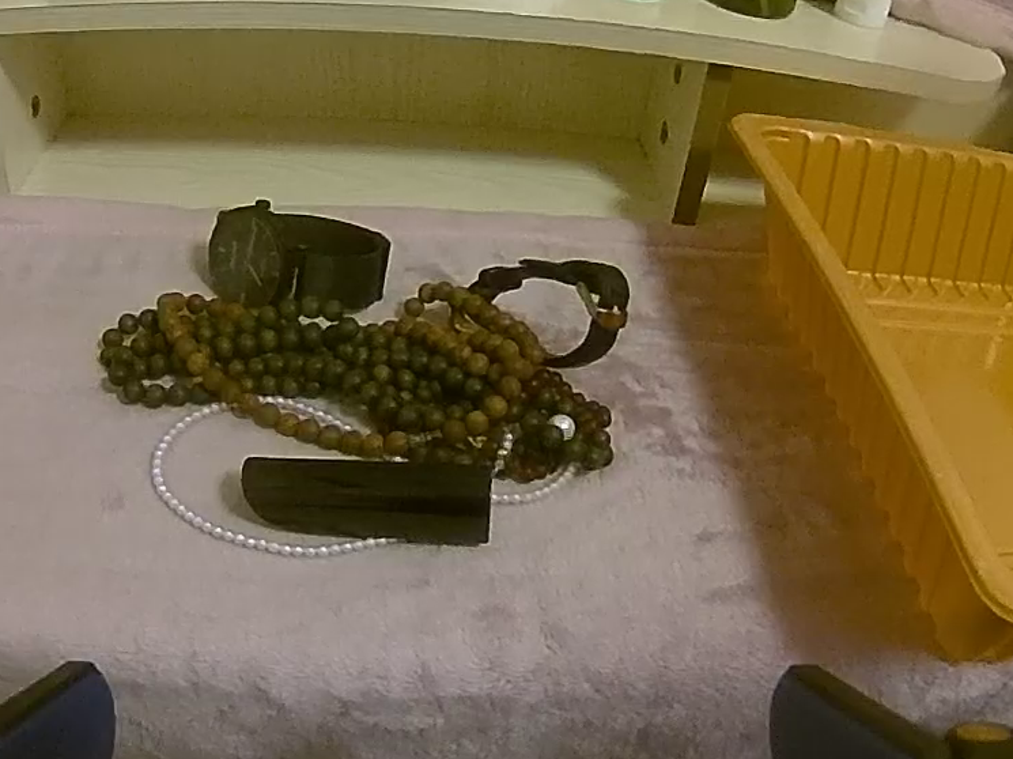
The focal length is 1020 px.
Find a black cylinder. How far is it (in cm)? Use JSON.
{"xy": [369, 502], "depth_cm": 29.9}
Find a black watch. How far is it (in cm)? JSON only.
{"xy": [288, 250], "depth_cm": 37.1}
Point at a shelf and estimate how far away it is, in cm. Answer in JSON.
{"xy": [471, 22], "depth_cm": 40.2}
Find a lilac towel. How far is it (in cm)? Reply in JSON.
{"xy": [252, 694], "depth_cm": 27.0}
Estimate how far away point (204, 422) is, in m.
0.338
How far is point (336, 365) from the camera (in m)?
0.346
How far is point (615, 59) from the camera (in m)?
0.505
